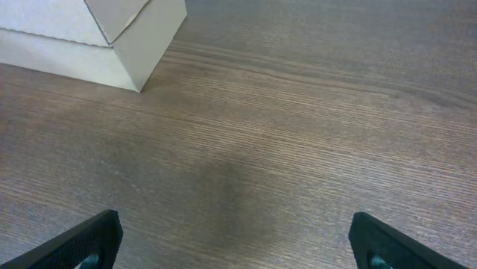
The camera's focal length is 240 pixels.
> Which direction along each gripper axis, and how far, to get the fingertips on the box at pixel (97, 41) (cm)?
left by 11.4, up by 5.8, forward by 13.6
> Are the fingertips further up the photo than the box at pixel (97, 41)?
no
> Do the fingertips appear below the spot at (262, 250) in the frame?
no
